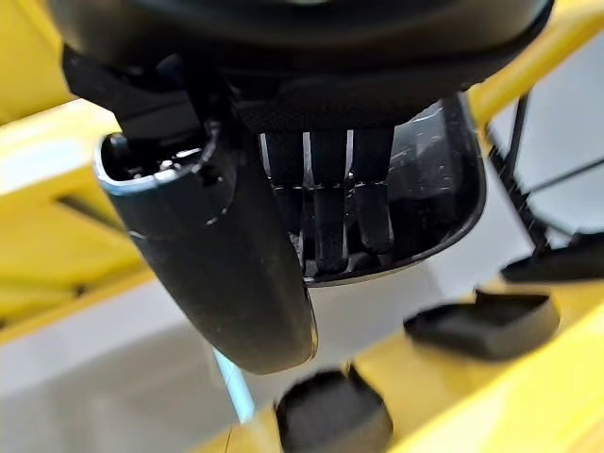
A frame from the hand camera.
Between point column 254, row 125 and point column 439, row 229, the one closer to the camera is point column 254, row 125.
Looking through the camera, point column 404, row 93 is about two inches away.
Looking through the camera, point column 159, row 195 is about two inches away.
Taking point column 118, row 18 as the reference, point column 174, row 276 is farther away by one inch.
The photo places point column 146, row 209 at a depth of two inches.
